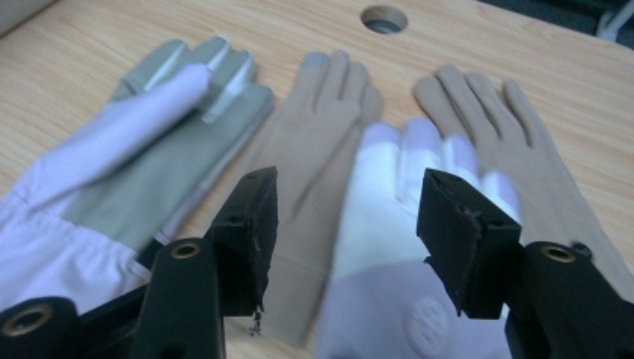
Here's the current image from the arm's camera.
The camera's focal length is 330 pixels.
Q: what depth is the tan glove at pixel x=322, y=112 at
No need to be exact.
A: around 24 cm
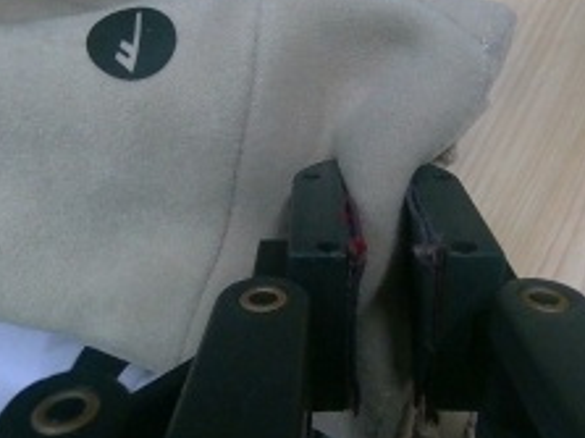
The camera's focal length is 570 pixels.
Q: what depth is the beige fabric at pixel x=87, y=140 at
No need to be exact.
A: around 11 cm
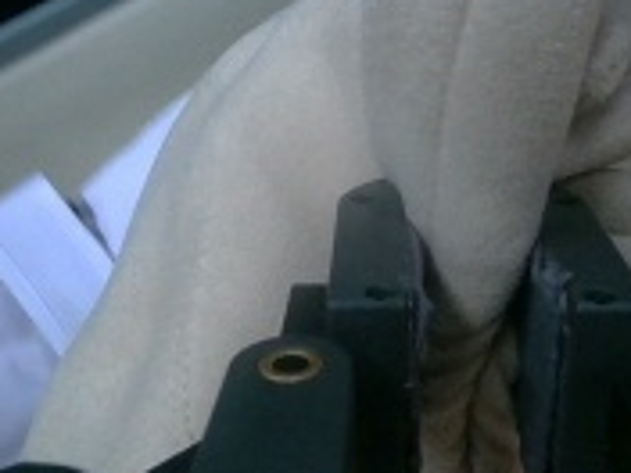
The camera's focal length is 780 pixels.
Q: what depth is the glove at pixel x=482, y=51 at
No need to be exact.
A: around 8 cm
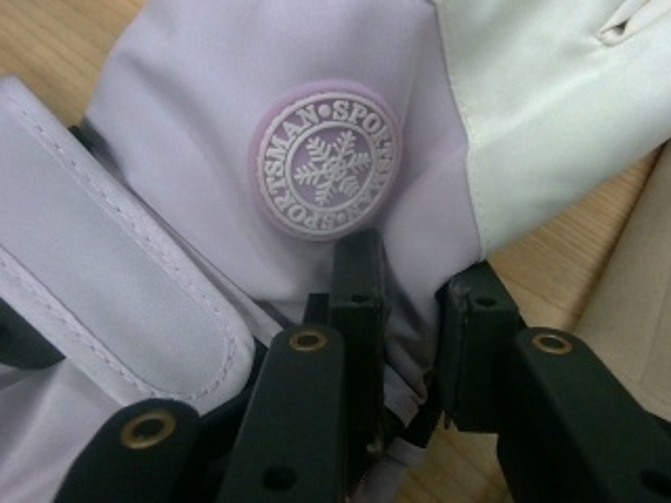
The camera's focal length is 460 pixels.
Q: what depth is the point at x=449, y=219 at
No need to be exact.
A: around 8 cm
